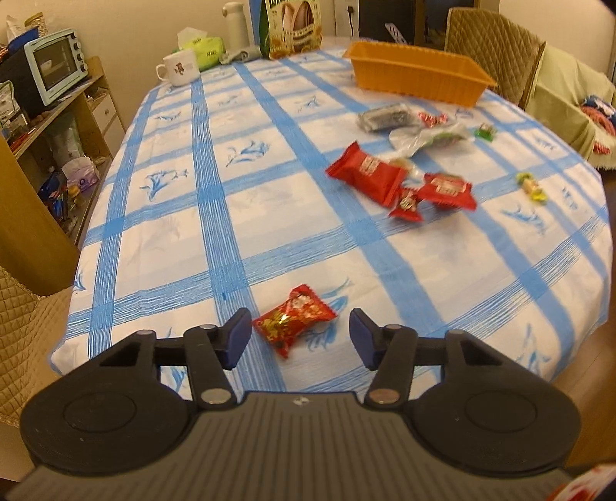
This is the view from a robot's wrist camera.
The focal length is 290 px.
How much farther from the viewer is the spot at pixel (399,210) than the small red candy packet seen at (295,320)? 61 mm
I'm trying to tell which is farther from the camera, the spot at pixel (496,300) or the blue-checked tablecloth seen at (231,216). the blue-checked tablecloth seen at (231,216)
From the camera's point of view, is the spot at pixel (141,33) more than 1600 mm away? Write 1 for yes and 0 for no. 0
